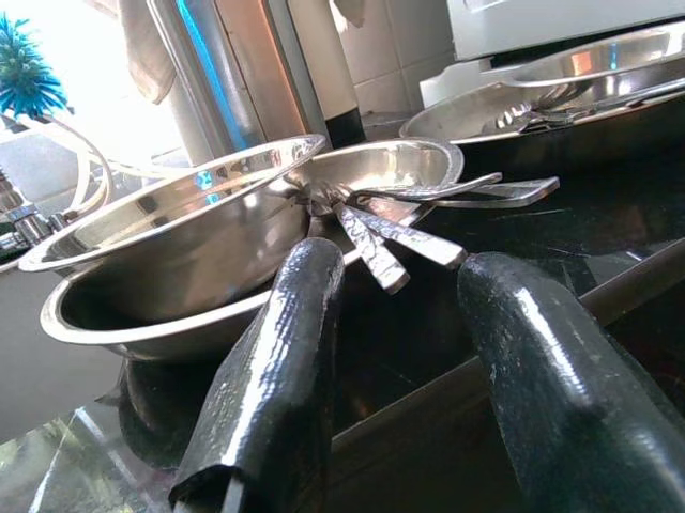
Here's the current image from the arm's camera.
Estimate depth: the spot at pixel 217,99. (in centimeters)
35.5 centimeters

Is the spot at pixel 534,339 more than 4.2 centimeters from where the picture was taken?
yes

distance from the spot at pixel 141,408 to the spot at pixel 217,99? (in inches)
11.0 inches

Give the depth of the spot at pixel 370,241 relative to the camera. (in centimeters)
12.2 centimeters

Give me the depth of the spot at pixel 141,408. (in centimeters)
14.3 centimeters

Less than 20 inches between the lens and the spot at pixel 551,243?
yes

